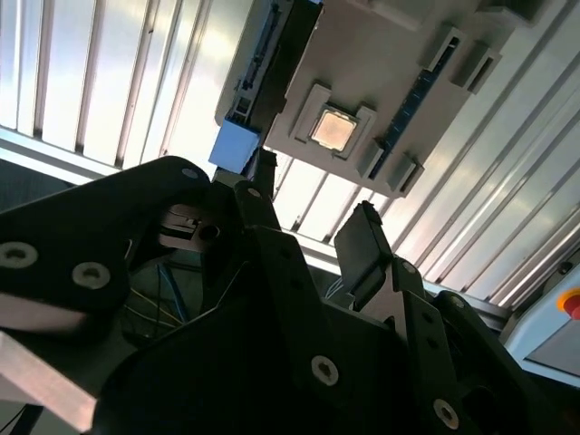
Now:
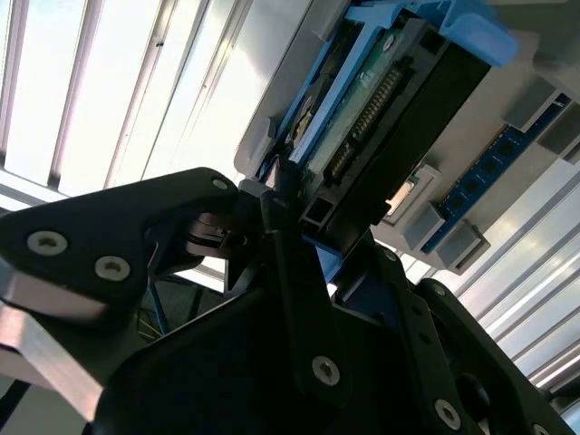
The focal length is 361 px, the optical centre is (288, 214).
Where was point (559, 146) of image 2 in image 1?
[463, 80]
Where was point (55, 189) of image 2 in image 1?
[80, 155]
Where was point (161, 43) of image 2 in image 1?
[152, 30]
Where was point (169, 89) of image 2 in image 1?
[161, 65]
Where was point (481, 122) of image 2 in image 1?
[402, 69]
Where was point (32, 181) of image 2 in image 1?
[62, 150]
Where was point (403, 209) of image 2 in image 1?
[352, 145]
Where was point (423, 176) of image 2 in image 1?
[362, 116]
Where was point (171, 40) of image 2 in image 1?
[159, 27]
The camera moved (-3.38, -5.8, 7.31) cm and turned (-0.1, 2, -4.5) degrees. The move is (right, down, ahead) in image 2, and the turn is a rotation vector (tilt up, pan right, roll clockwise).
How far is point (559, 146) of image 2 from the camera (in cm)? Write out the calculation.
Match in image 1: (463, 80)
Lens distortion: small
Corrected for the turn = (463, 80) rotated by (0.1, -2, 4.5) degrees = (458, 95)
Disparity in x = 458 - 559 = -101 px
Pixels from centre = 458 - 288 = 170 px
Depth = (focal length * move right - pixels from centre * move ahead) / disparity = (361 * (-3.38) - 170 * 7.31) / (-101) = (-1220.18 - 1242.7) / (-101) = -2462.88 / (-101) = 24.4 cm
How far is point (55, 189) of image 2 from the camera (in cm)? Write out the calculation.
Match in image 1: (80, 155)
Lens distortion: small
Corrected for the turn = (80, 155) rotated by (0.1, -2, 4.5) degrees = (68, 136)
Disparity in y = 136 - 189 = -53 px
Pixels from centre = 136 - 214 = -78 px
Depth = (focal length * move down - pixels from centre * move ahead) / disparity = (361 * (-5.8) - (-78) * 7.31) / (-53) = (-2093.8 - (-570.18)) / (-53) = -1523.62 / (-53) = 28.7 cm
